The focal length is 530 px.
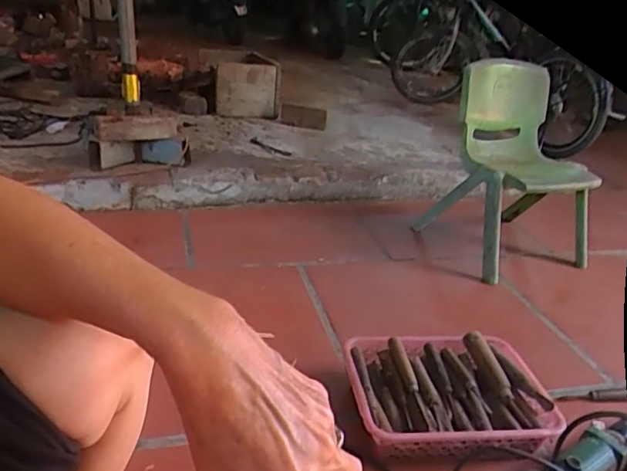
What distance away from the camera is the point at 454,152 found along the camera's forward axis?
2.24 metres

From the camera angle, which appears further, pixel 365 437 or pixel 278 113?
pixel 278 113

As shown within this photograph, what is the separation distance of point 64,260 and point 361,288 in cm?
101.5

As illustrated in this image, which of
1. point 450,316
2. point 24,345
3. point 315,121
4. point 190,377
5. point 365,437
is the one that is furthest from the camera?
point 315,121

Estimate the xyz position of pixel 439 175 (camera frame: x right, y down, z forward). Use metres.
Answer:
(0.428, -0.202, 1.777)

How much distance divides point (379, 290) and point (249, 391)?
1.03 meters

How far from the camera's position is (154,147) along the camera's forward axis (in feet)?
5.38

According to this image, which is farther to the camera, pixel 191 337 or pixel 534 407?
pixel 534 407

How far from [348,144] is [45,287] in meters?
1.99

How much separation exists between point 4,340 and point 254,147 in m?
1.77

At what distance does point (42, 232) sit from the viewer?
312mm

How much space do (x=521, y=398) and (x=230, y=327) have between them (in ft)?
2.38

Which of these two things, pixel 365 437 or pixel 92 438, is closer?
pixel 92 438

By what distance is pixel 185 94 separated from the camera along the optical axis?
239.7 cm

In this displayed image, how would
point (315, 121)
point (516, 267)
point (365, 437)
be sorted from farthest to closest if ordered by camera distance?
1. point (315, 121)
2. point (516, 267)
3. point (365, 437)

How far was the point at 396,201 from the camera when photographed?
174.0cm

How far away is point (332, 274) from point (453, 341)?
16.05 inches

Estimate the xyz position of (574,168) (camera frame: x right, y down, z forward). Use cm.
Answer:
(72.7, -18.5, 146.0)

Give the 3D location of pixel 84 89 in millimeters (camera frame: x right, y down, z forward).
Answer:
(-1079, -685, 2477)

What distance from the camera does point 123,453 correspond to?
1.309 ft

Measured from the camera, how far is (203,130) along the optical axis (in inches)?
84.77

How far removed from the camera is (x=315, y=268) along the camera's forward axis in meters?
1.31

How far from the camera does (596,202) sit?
2.03m
